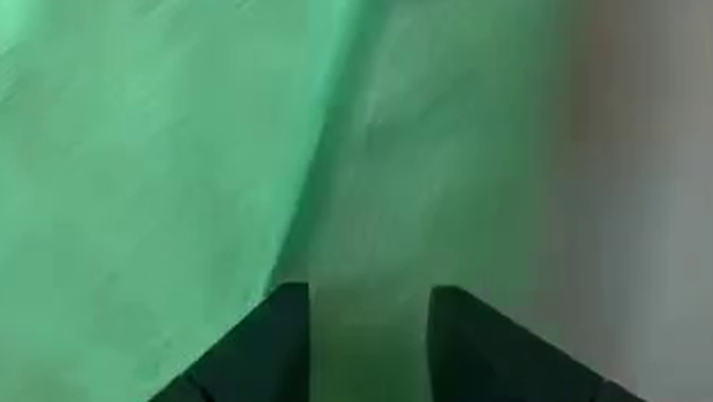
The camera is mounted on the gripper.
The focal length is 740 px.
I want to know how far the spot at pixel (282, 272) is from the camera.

13.1 centimeters

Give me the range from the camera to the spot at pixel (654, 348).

13.6 centimeters

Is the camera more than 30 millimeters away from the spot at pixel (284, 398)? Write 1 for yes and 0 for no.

1

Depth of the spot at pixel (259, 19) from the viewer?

13.7 centimeters

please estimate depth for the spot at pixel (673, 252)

14.0 centimeters

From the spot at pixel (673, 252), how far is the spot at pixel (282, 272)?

7.2 centimeters

